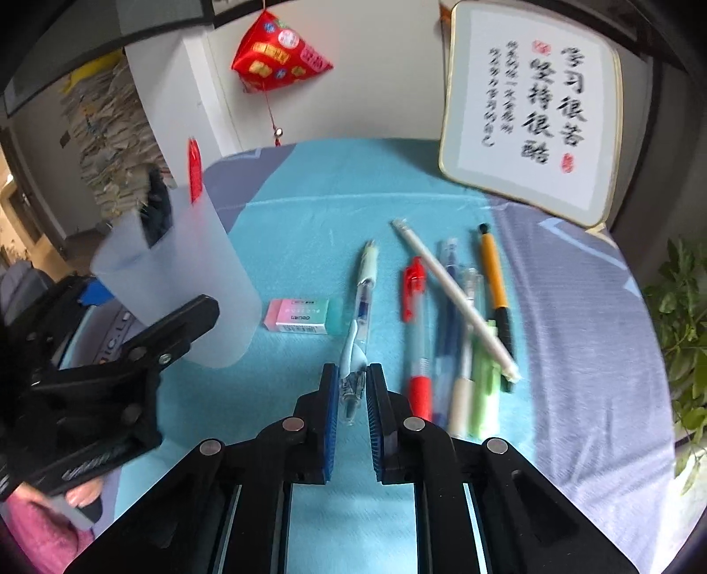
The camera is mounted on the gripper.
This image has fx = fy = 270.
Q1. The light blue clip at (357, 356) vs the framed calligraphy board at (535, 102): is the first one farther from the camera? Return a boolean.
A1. false

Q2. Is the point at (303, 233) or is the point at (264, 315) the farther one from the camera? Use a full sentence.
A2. Of the point at (303, 233) and the point at (264, 315), the camera is farther from the point at (303, 233).

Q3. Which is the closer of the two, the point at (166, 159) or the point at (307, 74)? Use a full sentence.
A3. Of the point at (166, 159) and the point at (307, 74), the one in front from the camera's view is the point at (307, 74).

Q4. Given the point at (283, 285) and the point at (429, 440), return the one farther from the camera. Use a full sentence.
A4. Seen from the camera, of the point at (283, 285) and the point at (429, 440) the further one is the point at (283, 285).

